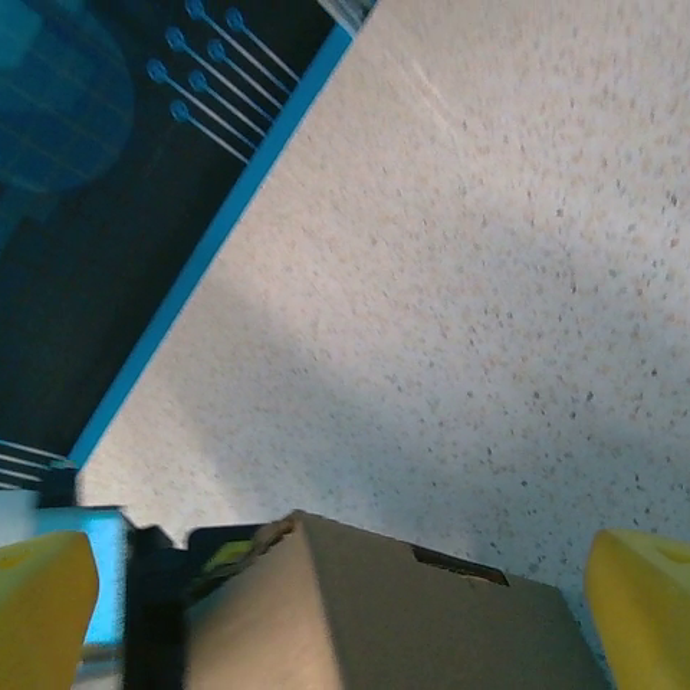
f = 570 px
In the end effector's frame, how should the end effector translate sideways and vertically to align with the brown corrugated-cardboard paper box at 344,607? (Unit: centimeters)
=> 0.2cm right, then 4.5cm down.
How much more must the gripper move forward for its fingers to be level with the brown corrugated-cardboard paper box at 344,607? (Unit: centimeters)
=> 2.8cm forward.
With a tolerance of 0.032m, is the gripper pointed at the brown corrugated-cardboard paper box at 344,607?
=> No.
